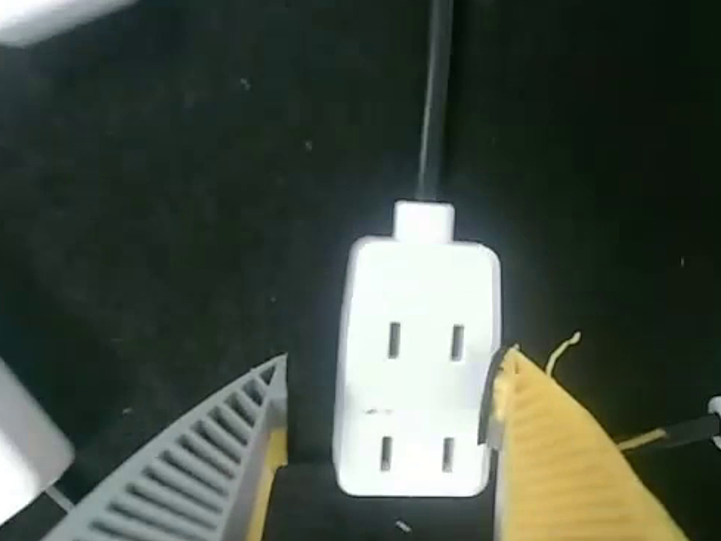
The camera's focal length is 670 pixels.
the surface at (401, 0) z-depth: 13.8cm
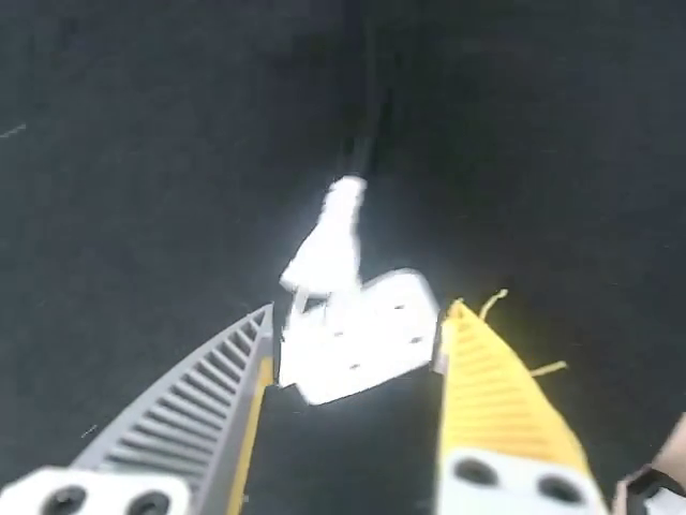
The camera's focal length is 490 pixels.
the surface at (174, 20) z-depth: 17.6cm
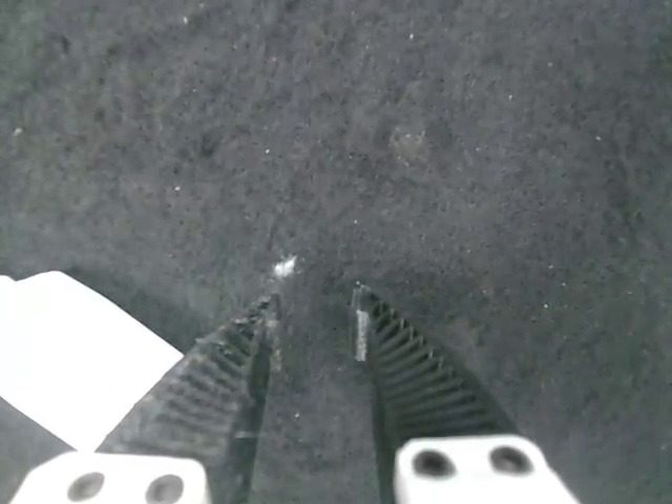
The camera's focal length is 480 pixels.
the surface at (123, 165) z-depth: 12.7cm
